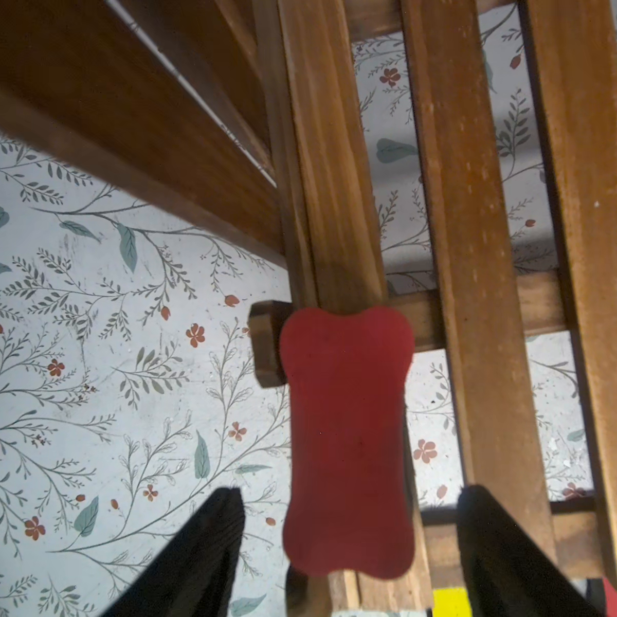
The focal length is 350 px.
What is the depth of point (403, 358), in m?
0.09
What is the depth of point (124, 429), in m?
0.28
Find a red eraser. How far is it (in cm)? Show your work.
Location: (346, 358)
Edges: (291, 442), (404, 442)
Size in pixels = 404 − 291 = 113 px
Physical size ≈ 3.2 cm
Depth = focal length × physical size / size in pixels = 350 × 3.2 / 113 = 9.9 cm
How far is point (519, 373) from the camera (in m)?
0.11
